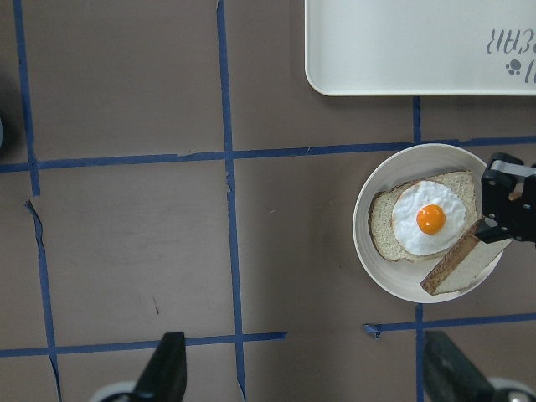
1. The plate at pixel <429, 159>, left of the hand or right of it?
Right, I think.
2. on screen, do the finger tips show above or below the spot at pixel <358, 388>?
In the photo, the finger tips are above the spot at pixel <358, 388>.
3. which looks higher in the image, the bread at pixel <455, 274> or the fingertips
In the image, the bread at pixel <455, 274> appears higher than the fingertips.
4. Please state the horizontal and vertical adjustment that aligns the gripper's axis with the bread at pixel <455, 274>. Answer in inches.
Move the gripper 7.2 in right and 1.9 in down.
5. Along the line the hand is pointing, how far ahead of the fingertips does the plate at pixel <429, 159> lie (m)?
Looks like 0.338 m.
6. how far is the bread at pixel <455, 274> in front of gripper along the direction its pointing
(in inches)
10.0 in ahead.
